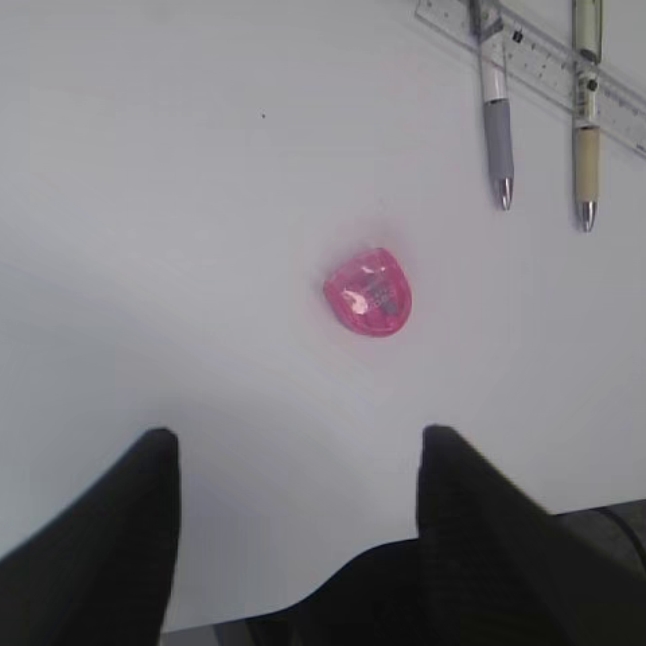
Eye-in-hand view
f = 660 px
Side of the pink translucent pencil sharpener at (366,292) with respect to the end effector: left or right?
right

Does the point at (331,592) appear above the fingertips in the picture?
no

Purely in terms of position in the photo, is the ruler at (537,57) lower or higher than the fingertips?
higher

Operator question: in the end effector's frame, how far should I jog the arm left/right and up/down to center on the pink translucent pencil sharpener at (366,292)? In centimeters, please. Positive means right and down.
[3.3, 3.7]

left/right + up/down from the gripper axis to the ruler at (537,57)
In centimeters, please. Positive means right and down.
[12.5, -6.7]

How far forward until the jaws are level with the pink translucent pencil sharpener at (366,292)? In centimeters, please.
19.7

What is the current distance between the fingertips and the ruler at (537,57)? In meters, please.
0.305

